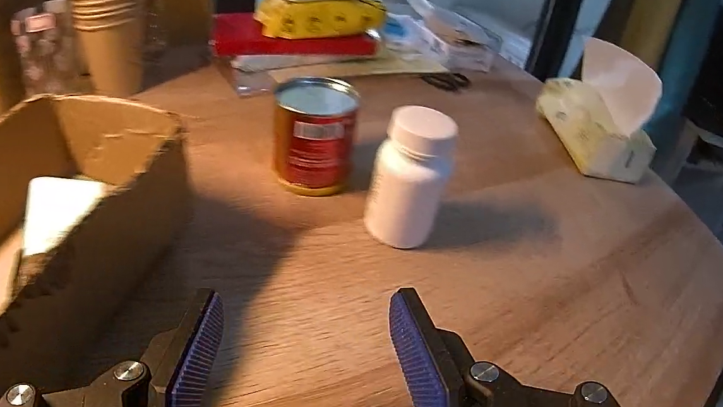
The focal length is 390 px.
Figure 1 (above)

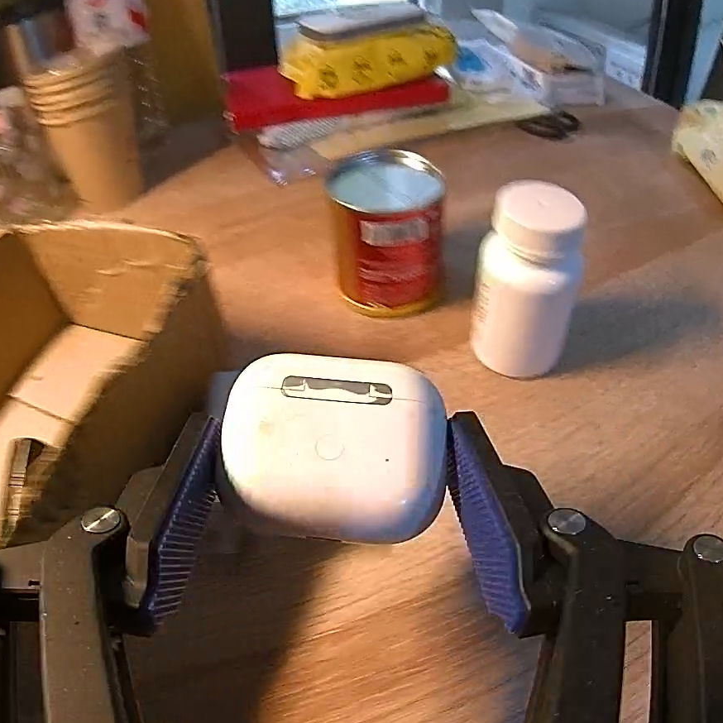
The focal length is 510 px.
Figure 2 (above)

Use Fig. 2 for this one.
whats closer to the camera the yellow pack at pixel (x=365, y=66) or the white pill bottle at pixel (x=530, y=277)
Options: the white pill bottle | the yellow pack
the white pill bottle
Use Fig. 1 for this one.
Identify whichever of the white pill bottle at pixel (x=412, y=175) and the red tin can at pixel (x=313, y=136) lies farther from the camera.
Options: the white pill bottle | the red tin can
the red tin can
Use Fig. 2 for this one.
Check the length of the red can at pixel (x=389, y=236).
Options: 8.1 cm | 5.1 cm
8.1 cm
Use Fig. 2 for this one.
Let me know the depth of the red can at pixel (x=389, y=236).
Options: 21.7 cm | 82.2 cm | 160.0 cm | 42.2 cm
21.7 cm
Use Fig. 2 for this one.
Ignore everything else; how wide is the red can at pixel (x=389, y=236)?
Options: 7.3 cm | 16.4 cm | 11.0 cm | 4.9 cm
4.9 cm
